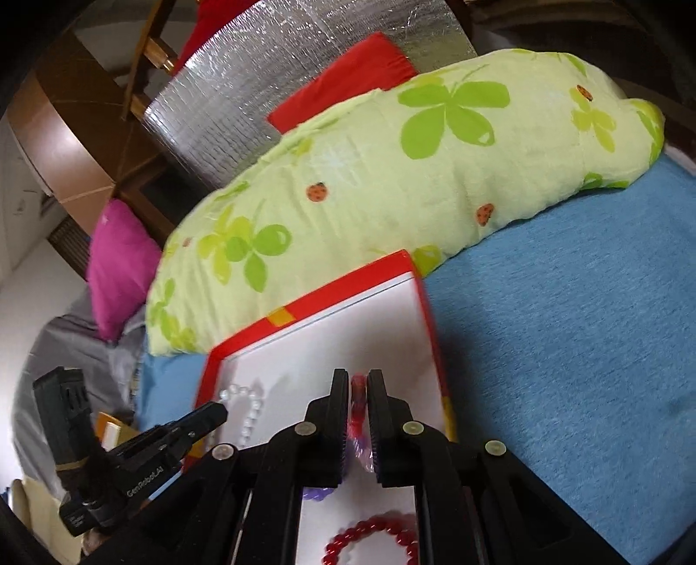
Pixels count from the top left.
viewer distance to the spot at (271, 83): 0.539 m
depth diff the spot at (307, 98) - the spot at (570, 316): 0.414 m
the spot at (272, 420) depth estimate: 0.208 m
the spot at (248, 372) camera depth: 0.269 m
camera-nearest of the spot at (420, 184) and the spot at (153, 476): the spot at (153, 476)
real distance the spot at (248, 372) to the spot at (570, 316): 0.294 m
distance the spot at (153, 476) to the spot at (307, 98): 0.784 m
